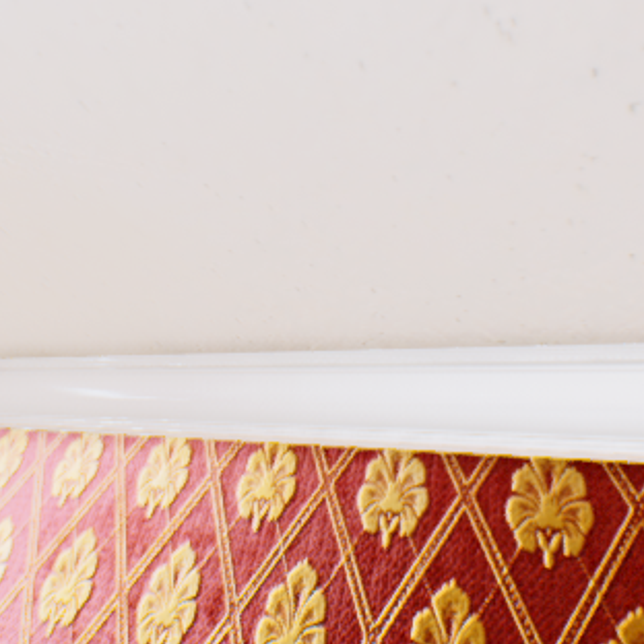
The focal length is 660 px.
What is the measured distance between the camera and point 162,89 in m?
1.14

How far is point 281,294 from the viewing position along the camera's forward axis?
1.66 m

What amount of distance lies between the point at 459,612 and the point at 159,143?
115 cm

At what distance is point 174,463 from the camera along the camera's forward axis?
2.04 m

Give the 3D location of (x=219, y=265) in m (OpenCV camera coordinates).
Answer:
(-0.25, -0.15, 1.61)

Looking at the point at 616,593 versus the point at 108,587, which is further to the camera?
the point at 108,587

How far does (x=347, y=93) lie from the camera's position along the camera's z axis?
41.9 inches

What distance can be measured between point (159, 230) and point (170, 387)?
2.36ft

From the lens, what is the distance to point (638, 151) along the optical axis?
3.45 feet

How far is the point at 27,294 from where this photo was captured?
77.9 inches

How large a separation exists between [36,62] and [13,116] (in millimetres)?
188

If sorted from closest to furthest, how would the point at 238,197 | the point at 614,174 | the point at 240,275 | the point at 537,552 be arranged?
the point at 614,174 → the point at 238,197 → the point at 537,552 → the point at 240,275

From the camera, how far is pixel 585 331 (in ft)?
4.99

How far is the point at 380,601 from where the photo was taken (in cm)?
160

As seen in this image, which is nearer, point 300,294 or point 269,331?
point 300,294

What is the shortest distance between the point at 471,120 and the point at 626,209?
333 millimetres

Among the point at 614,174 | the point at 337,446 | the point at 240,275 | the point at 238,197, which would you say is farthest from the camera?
the point at 337,446

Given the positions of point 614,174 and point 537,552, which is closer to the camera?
point 614,174

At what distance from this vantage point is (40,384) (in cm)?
239

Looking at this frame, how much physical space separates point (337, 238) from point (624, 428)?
742mm

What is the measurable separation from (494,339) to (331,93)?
80 cm

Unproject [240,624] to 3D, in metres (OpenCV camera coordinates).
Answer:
(-0.20, 0.69, 1.70)

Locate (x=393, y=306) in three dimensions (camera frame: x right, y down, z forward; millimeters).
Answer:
(166, -49, 1601)
